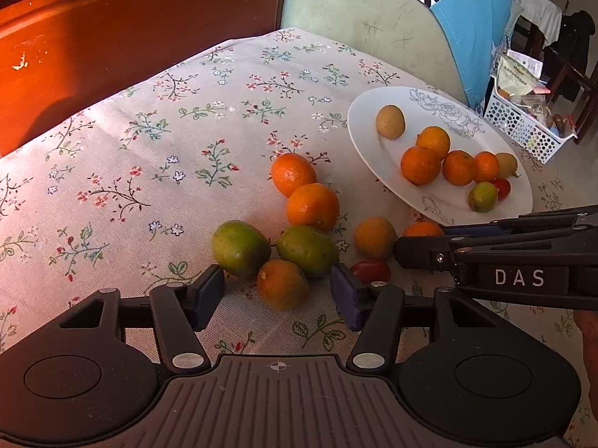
Prompt: If this photo were printed as a transparency, would the wooden cabinet at [112, 36] appear on the left or right when viewed face-up?
A: right
B: left
Response: B

Prompt: After mirroring the image left-to-right, would the dull orange-brown fruit at [375, 237] sit to the right or left of the small orange at [281, 282]?
A: left
B: right
Response: A

Prompt: Rotating the image by a full turn, which half holds the white basket at [526, 126], right or left?
A: right
B: left
Response: A

